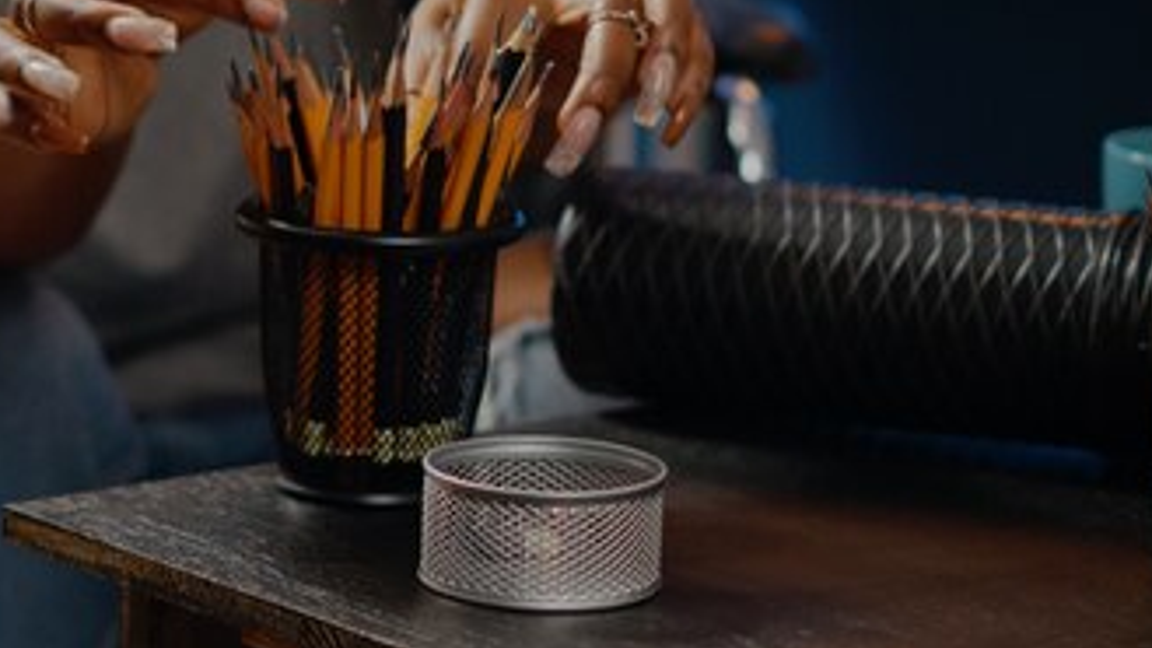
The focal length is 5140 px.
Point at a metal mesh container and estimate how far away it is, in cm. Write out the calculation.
Position in the image: (540, 523)
Opposite edges: (421, 516), (663, 527)
Apparent size = √((663 − 421)² + (527 − 516)²) = 242 px
Actual size ≈ 8.1 cm
Depth = focal length × actual size / apparent size = 5140 × 8.1 / 242 = 172.0 cm
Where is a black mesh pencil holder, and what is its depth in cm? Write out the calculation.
Position in the image: (369, 352)
Opposite edges: (341, 502), (393, 232)
Apparent size = √((393 − 341)² + (502 − 232)²) = 275 px
Actual size ≈ 9.8 cm
Depth = focal length × actual size / apparent size = 5140 × 9.8 / 275 = 183.2 cm
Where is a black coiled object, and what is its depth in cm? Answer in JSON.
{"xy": [863, 306], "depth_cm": 191.8}
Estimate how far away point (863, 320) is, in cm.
191.7
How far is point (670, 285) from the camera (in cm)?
195.7
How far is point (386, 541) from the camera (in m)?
1.790
